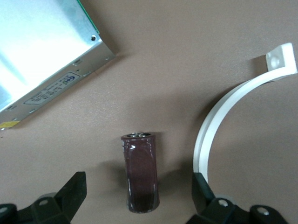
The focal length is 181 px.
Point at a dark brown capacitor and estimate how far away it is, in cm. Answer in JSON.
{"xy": [140, 175], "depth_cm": 14.8}
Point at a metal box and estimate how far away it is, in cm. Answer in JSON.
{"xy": [42, 61], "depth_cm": 13.4}
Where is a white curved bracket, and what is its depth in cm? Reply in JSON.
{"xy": [215, 117], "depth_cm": 14.1}
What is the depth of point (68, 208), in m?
0.12
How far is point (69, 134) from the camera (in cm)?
17.3
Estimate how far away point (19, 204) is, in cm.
17.8
